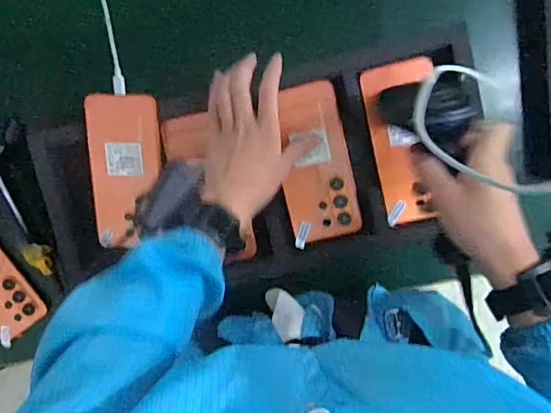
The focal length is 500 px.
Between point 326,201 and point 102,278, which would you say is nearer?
point 102,278

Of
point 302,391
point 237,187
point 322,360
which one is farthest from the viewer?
point 237,187

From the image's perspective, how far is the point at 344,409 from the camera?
30.7cm

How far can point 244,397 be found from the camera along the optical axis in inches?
12.29

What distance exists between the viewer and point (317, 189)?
0.55 meters

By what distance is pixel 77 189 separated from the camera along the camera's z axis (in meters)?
0.55

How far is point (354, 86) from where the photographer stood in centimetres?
53.2

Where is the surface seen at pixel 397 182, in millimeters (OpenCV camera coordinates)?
(132, -27, 547)

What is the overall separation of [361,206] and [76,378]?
349mm

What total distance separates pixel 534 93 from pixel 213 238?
0.41 meters

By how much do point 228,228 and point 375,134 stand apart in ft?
0.66

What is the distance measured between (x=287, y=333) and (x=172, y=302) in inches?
5.38

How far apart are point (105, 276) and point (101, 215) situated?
0.522 feet

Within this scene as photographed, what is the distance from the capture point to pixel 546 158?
1.885ft

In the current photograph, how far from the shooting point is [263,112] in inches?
18.90

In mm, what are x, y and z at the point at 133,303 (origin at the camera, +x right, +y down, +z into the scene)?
(-107, 73, 368)

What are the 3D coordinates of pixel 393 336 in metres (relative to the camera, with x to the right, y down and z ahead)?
(0.104, 0.115, 0.447)

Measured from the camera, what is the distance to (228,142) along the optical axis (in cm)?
48.6

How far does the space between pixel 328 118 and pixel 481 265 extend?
0.733 ft

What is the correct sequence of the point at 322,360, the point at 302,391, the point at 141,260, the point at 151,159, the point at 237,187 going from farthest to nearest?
the point at 151,159 > the point at 237,187 > the point at 141,260 > the point at 322,360 > the point at 302,391

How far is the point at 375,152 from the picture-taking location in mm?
547

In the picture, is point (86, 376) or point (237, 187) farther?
point (237, 187)

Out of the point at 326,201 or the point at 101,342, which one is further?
the point at 326,201
